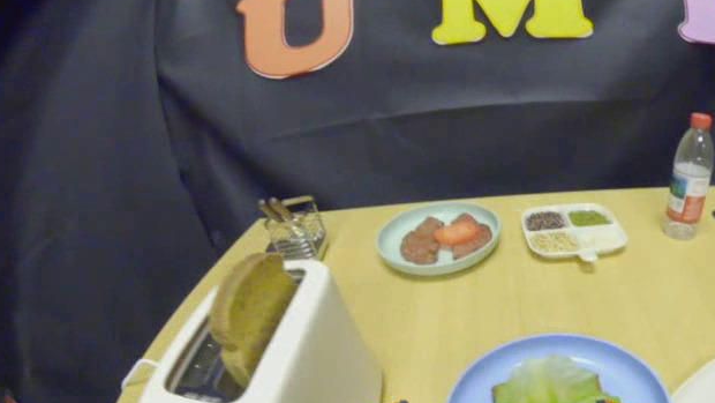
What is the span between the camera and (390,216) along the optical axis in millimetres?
747

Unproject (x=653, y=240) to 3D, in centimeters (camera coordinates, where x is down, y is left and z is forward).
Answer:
(6.3, -46.3, 45.1)

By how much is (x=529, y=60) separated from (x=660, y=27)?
1.125 feet

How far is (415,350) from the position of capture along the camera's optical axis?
1.282ft

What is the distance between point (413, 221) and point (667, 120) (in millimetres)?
670

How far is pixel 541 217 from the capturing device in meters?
0.57

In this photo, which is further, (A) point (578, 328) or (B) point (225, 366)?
(A) point (578, 328)

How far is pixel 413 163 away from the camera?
84.9cm

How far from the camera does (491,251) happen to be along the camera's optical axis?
54.9 cm

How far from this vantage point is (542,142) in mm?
759

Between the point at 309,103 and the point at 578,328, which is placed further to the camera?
the point at 309,103

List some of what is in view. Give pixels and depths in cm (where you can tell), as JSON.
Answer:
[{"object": "toaster", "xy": [272, 378], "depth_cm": 19.9}, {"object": "blue plate", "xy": [467, 401], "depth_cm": 28.6}, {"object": "pale green plate", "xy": [438, 236], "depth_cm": 57.2}, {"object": "clear bottle", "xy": [690, 177]}, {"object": "wire holder", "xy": [295, 226]}, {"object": "divided white dish", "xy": [574, 231], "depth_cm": 50.9}]

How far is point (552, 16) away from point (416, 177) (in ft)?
1.74

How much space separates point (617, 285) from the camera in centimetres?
38.8

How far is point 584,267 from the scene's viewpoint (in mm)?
447

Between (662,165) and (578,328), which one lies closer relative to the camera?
(578,328)

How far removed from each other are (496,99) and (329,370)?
717 millimetres

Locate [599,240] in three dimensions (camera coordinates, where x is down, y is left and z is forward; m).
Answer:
(0.064, -0.361, 0.472)
